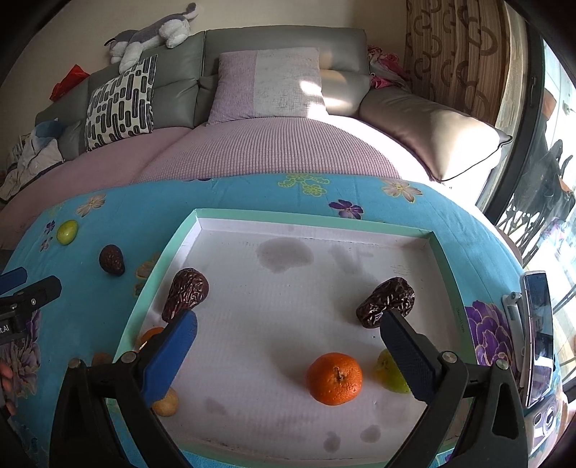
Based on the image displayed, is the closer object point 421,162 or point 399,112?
point 421,162

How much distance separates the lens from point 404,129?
51.6cm

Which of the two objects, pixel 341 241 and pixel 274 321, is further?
pixel 341 241

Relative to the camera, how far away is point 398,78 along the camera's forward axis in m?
0.757

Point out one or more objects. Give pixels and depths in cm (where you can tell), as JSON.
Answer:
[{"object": "phone", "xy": [538, 331]}, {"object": "green fruit", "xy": [391, 371], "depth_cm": 12.2}, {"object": "green-rimmed white tray", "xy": [313, 220], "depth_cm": 24.0}, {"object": "small tan fruit", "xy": [166, 403], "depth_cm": 10.9}]

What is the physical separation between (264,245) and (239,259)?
3.4 centimetres

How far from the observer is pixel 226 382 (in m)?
0.144

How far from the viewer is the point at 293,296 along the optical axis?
20.0 cm

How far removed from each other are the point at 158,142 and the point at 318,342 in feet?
2.630

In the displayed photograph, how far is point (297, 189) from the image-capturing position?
0.329 metres

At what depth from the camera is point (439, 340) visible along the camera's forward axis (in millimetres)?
160

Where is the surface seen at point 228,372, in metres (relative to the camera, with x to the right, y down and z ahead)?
(-0.046, 0.098, 0.149)

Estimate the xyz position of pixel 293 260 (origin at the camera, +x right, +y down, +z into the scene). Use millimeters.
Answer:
(7, 13, 230)

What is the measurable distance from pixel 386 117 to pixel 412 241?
60.5 centimetres

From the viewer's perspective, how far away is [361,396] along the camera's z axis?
0.443 feet

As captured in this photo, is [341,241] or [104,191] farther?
[104,191]

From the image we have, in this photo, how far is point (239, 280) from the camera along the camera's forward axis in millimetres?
212

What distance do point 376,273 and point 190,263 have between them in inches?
7.88
